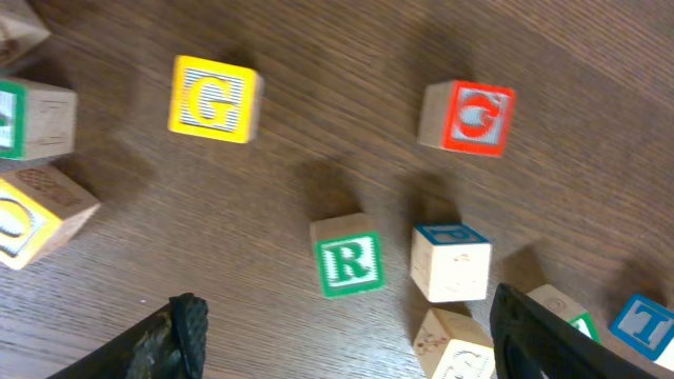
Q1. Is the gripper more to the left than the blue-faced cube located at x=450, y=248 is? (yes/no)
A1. Yes.

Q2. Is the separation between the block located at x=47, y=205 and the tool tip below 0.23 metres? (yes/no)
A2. Yes.

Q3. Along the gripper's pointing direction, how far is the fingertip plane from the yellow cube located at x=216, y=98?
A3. 6.9 centimetres.

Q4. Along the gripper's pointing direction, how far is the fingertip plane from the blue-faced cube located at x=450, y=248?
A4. 6.4 centimetres.

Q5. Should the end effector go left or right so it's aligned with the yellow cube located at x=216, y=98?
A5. Left.

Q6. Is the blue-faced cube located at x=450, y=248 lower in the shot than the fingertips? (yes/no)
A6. No.

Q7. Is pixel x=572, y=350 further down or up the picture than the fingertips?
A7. Down.

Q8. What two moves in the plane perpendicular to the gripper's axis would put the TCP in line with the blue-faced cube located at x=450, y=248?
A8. 5.5 centimetres to the right, then 2.5 centimetres down.

